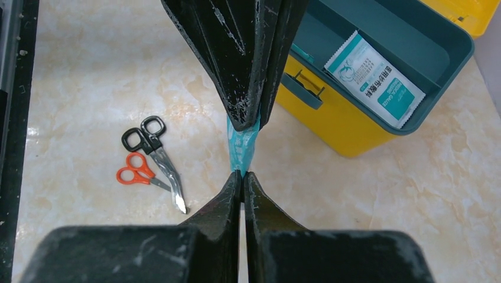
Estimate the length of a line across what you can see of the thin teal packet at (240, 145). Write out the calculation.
Physical span: about 1.4 cm
Edge pixels: (228, 145), (254, 145)
Span in the image = 254 - 228 = 26 px
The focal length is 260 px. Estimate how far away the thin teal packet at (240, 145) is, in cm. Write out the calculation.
Depth = focal length * physical span / span in the image = 260 * 1.4 / 26 = 14.0 cm
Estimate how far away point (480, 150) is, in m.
0.38
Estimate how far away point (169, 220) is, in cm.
33.1
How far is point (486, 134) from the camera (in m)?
0.38
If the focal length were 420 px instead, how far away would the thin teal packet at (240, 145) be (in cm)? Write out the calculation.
Depth = focal length * physical span / span in the image = 420 * 1.4 / 26 = 22.6 cm
